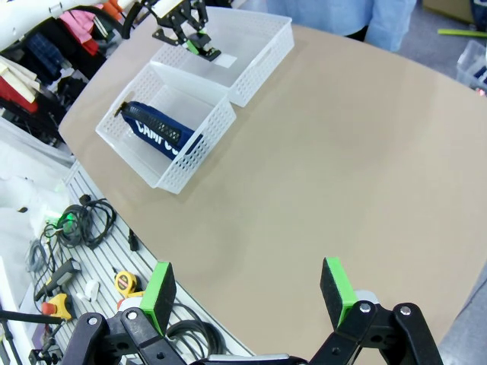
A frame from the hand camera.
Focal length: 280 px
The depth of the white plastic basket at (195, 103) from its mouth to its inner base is 0.07 meters.
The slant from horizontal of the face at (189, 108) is 0°.
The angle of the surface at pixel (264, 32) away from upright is 7°.
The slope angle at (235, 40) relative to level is 3°.
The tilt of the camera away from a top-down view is 30°.
